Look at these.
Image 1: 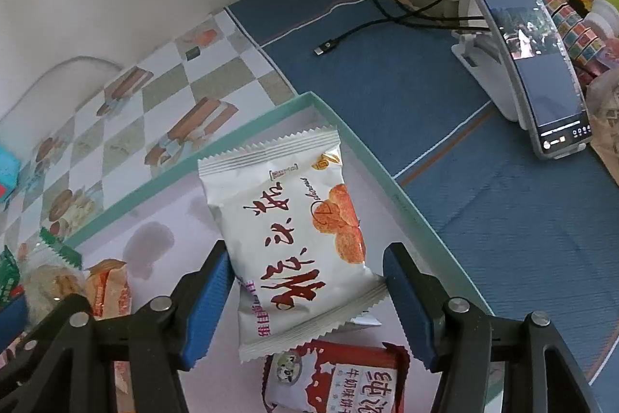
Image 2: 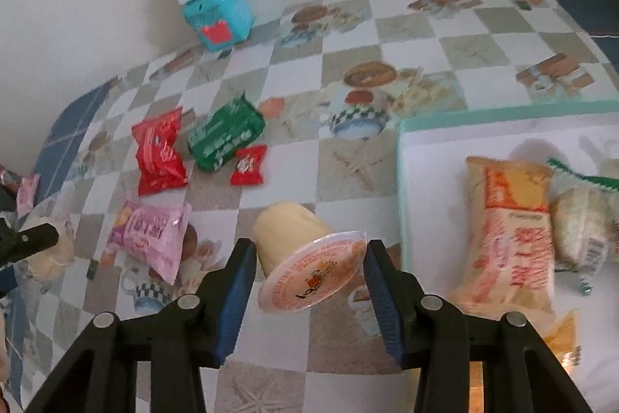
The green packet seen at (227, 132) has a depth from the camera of 264 millimeters.
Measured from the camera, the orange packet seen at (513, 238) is 128 millimeters away.
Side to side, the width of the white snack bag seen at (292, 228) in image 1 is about 51 millimeters.
